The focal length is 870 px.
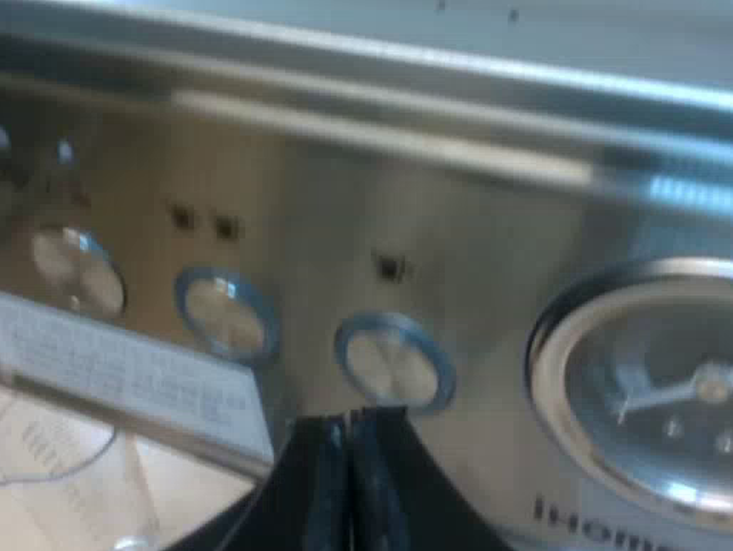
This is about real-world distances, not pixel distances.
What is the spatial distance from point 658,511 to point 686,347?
31 mm

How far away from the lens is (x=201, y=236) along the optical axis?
5.29 inches

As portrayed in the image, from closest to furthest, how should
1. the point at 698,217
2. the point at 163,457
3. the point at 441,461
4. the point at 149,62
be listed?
1. the point at 698,217
2. the point at 149,62
3. the point at 441,461
4. the point at 163,457

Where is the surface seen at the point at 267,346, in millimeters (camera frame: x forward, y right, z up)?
(145, -17, -12)

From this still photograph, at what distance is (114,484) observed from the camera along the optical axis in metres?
0.345

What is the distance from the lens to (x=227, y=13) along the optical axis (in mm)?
112

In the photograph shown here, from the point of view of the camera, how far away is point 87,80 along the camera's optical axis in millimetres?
124

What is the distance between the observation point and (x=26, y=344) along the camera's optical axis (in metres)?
0.181

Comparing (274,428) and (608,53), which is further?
(274,428)

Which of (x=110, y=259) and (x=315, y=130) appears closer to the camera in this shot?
(x=315, y=130)

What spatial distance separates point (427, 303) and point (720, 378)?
39 millimetres

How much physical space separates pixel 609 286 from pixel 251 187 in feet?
0.165

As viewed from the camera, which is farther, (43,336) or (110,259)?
(43,336)

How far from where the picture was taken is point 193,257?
0.138m

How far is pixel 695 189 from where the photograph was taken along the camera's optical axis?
9.5 centimetres

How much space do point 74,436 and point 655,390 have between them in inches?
11.91

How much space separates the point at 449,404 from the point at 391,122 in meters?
0.049

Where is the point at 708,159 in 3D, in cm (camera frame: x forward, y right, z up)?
(9.2, 3.5, 1.2)

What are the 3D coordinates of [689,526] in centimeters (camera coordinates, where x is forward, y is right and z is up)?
(12.8, 4.7, -3.6)

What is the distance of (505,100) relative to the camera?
0.324ft

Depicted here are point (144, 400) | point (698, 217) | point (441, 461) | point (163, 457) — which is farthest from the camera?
point (163, 457)

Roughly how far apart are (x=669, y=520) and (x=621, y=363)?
3.0 cm

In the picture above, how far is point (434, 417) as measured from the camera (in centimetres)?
13.8
